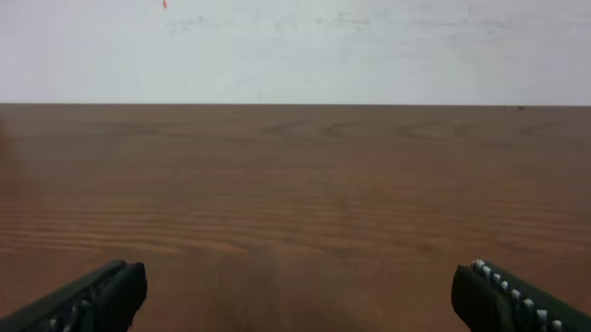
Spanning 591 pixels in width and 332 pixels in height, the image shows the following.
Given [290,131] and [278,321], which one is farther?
[290,131]

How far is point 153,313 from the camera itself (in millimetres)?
271

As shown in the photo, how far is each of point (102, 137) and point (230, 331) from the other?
0.387 m

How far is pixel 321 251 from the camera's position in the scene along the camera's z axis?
324 mm

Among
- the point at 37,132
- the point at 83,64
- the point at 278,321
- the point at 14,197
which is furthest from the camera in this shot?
the point at 83,64

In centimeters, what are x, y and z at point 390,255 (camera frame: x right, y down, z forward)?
(8.8, 8.3, 31.9)

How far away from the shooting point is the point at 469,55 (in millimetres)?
565

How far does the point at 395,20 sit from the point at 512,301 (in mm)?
542

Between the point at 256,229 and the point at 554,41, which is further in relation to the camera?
the point at 554,41

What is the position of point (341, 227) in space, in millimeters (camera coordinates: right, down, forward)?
(47, 62, 350)

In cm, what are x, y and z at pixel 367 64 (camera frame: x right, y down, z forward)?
(12.2, -17.2, 57.5)

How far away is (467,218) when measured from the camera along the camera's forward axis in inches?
14.16

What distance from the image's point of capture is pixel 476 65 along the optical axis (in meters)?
0.574

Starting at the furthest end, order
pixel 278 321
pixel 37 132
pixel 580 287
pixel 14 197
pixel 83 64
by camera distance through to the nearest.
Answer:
1. pixel 83 64
2. pixel 37 132
3. pixel 14 197
4. pixel 580 287
5. pixel 278 321

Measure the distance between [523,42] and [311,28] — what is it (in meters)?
0.353

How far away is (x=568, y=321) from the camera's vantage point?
6.3 centimetres

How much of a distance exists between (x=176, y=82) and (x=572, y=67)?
687mm

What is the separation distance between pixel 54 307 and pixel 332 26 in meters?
0.548

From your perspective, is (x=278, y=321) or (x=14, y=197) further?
(x=14, y=197)

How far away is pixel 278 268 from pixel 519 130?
1.500 feet

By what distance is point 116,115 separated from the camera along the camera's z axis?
57.7 centimetres

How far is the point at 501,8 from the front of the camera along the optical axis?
52.6 cm

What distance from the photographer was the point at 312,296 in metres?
0.283
